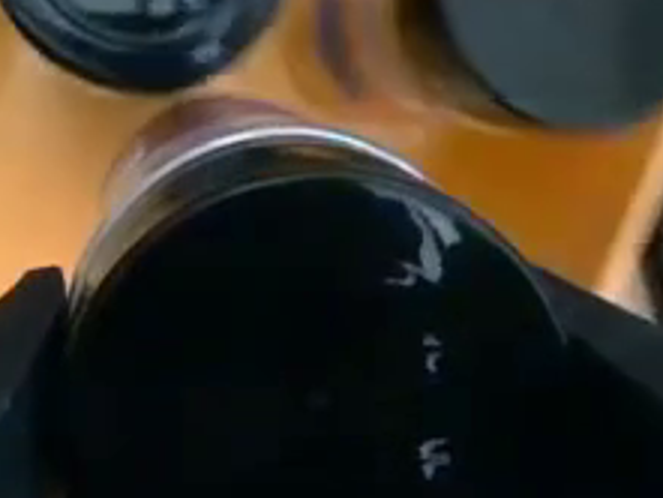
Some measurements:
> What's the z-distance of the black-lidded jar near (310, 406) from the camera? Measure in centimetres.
I'd estimate 8.9 centimetres.
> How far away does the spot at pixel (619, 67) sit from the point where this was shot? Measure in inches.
I'd estimate 5.6 inches.
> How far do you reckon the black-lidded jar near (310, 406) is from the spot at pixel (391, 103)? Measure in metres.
0.107 metres or so.
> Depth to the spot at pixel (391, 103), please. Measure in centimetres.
18.6 centimetres, roughly.
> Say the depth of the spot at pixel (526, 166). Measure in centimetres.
Estimated at 20.7 centimetres.
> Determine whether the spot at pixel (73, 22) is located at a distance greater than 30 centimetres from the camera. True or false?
False
